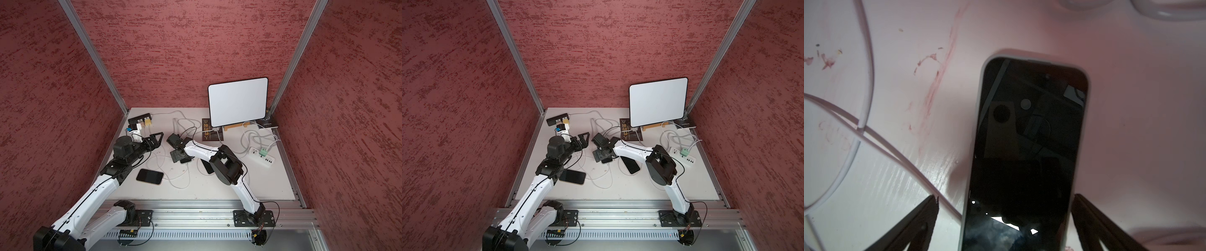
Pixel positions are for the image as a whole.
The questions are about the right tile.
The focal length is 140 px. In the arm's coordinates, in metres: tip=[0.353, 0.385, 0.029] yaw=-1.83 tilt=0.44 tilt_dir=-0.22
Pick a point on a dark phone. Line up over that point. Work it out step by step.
Dark phone: at (1030, 141)
Going straight down, the gripper lands at: (1003, 196)
Offset right in the picture ≈ 0.019 m
Offset up in the picture ≈ 0.038 m
Picture right, in the arm's axes = (cos(yaw), sin(yaw)) = (cos(-1.83), sin(-1.83)) = (-0.256, -0.967)
Picture up, in the arm's axes = (-sin(yaw), cos(yaw)) = (0.967, -0.256)
Move = offset right × picture right + offset up × picture up = 0.019 × (-0.256, -0.967) + 0.038 × (0.967, -0.256) = (0.032, -0.028) m
Target = tip + move = (0.353, 0.385) + (0.032, -0.028) = (0.385, 0.357) m
Distance to move = √(0.032² + (-0.028)²) = 0.043 m
Lined up already (within 0.02 m)? 0.043 ≥ 0.02, so no
